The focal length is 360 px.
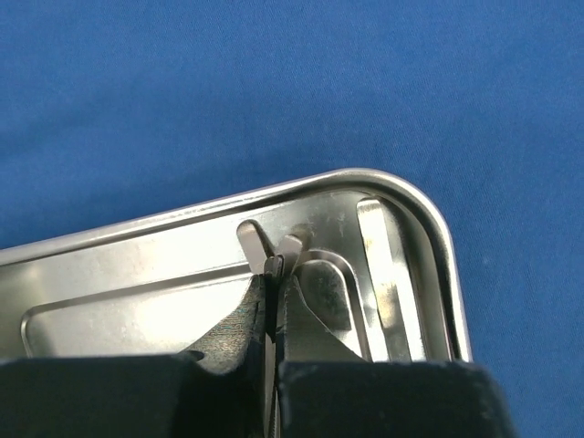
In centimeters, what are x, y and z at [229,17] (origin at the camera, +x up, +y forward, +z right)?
(8.2, 14.2, -2.7)

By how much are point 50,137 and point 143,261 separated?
0.237 ft

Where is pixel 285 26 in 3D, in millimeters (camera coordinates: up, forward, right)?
(77, 139, -5)

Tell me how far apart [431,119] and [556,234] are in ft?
0.22

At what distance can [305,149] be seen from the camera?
0.480 ft

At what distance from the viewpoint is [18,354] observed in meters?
0.18

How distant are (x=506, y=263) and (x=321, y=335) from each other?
97mm

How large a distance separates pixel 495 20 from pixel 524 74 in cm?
2.2

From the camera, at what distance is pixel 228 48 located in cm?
14.4

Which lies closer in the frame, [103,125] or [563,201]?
[563,201]

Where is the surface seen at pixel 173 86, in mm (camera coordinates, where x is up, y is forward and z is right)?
(57, 149, -52)

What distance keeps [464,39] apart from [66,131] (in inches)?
6.78

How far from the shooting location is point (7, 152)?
0.17 m

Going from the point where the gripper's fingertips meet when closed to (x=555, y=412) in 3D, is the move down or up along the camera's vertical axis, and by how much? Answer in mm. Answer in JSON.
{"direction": "down", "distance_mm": 56}

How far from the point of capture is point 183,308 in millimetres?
161

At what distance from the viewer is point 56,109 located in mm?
159

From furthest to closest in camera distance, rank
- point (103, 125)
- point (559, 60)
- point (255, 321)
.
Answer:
point (103, 125), point (559, 60), point (255, 321)

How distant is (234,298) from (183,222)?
0.04m

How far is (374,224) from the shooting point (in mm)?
139

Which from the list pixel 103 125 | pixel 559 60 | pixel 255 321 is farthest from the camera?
pixel 103 125

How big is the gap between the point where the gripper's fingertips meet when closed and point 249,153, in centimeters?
5.4

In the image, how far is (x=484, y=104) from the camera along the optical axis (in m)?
0.13

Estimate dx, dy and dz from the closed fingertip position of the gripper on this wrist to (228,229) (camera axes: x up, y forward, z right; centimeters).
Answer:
(2.1, 0.1, -2.1)

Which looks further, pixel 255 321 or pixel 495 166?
pixel 495 166

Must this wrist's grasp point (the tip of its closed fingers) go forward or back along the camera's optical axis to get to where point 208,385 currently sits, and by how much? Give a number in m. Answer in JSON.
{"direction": "back", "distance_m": 0.107}

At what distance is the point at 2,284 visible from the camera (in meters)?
0.17

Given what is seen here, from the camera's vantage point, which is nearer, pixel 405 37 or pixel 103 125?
pixel 405 37
